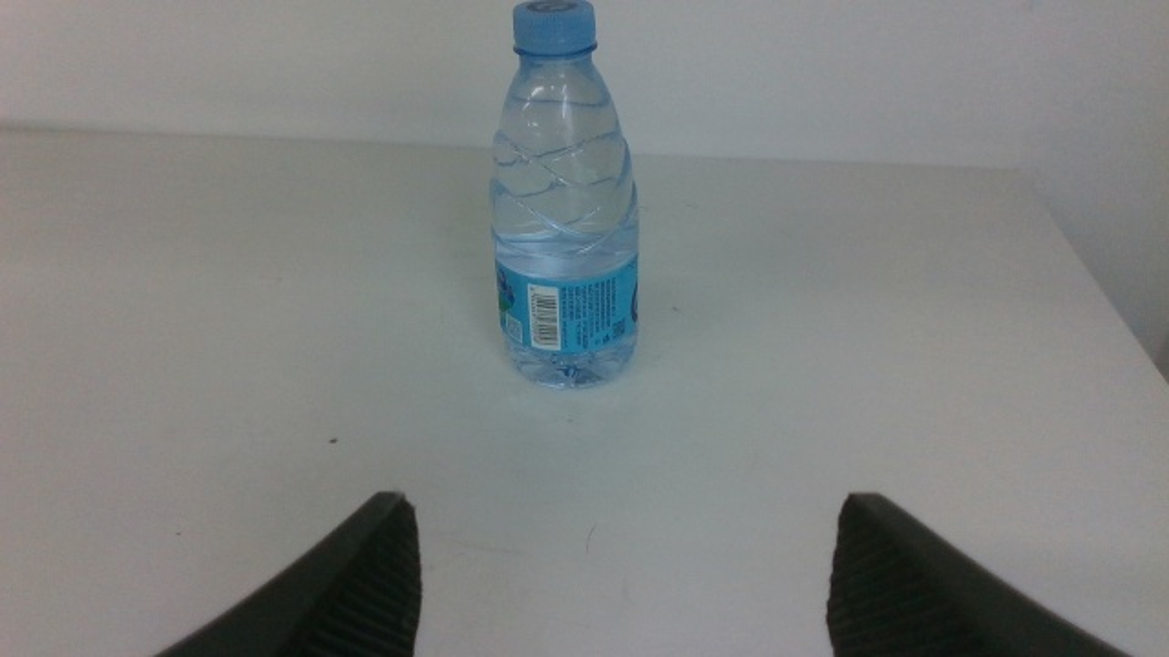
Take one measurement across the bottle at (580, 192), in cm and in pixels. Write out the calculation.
Real span ~ 6.1 cm
Opposite edges: (492, 199), (635, 189)
Span in the image = sqrt((635 - 492)**2 + (199 - 189)**2) = 143 px
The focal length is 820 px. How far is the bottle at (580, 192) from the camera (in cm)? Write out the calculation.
Distance = focal length * real span / span in the image = 820 * 6.1 / 143 = 35.0 cm
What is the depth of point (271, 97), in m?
0.659
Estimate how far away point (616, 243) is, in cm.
35.3
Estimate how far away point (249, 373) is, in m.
0.412
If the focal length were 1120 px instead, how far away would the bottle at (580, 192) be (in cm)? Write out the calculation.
Distance = focal length * real span / span in the image = 1120 * 6.1 / 143 = 47.8 cm
